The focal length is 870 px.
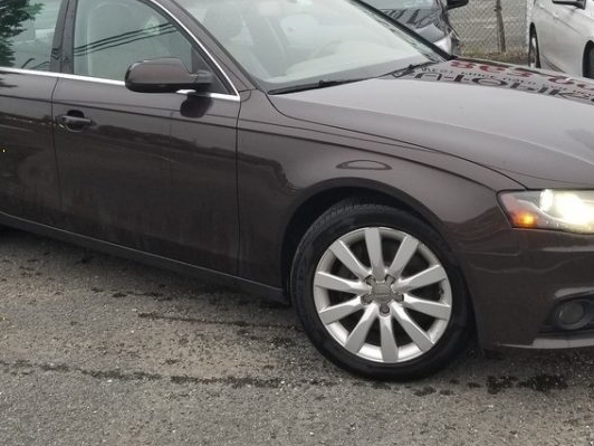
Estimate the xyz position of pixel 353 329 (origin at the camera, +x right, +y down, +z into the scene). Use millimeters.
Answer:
(216, 403, 3366)

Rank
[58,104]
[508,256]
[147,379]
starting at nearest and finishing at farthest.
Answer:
[508,256] < [147,379] < [58,104]

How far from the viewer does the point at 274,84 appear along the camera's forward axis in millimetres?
3677

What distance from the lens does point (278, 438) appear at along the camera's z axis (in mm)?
3059

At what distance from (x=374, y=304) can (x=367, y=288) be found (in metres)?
0.07

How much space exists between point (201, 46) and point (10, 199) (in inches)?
59.0

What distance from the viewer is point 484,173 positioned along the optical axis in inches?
119

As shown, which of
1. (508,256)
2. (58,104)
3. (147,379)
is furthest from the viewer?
(58,104)

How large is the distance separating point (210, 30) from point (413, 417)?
6.20ft

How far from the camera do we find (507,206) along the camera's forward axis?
297 cm

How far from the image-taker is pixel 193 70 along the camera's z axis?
12.4 feet

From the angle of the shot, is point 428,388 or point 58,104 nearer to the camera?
point 428,388

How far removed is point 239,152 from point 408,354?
3.43 ft

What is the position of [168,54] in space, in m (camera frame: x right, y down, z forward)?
(-0.59, -0.77, 3.94)

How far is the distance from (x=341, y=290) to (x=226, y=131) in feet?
2.72

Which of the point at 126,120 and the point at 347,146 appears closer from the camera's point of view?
the point at 347,146

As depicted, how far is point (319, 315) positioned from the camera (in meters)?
3.40

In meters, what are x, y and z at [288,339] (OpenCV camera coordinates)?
(-0.04, 0.50, 3.79)

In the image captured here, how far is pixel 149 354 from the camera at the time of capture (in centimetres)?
372

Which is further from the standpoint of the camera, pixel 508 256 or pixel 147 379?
pixel 147 379

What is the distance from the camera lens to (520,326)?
3036 mm

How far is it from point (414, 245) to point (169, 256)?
1.26 meters

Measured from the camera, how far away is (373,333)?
10.9ft
